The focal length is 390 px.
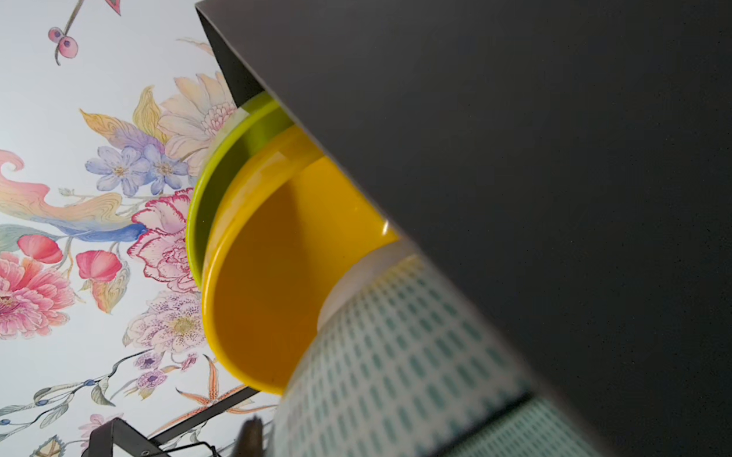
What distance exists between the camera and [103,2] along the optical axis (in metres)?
0.221

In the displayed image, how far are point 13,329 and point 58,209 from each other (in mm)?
148

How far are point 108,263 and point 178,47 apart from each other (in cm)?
20.9

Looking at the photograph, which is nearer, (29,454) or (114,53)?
(114,53)

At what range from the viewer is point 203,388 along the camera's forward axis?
541mm

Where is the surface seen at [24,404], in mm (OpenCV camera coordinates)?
(-398, 196, 384)

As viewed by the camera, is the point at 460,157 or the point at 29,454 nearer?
the point at 460,157

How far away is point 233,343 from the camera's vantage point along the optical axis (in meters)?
0.131

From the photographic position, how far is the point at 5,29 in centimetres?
19.9

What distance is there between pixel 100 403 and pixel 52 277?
0.225 m

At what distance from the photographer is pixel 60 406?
16.34 inches

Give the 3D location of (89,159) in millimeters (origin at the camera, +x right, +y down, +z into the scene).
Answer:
(-222, -53, 273)

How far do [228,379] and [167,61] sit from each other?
44.7 centimetres

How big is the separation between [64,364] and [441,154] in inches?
20.06

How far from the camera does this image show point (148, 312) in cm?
40.1

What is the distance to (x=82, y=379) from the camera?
0.409m

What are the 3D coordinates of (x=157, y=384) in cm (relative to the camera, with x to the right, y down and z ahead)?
(-28.1, 19.8, 48.2)

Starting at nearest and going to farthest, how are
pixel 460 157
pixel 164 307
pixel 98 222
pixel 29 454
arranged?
pixel 460 157
pixel 98 222
pixel 164 307
pixel 29 454

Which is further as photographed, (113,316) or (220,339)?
(113,316)

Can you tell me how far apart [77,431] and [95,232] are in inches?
12.81

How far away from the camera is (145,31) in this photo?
0.800ft

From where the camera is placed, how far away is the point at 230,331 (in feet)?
0.423

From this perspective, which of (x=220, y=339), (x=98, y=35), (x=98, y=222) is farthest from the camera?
(x=98, y=222)
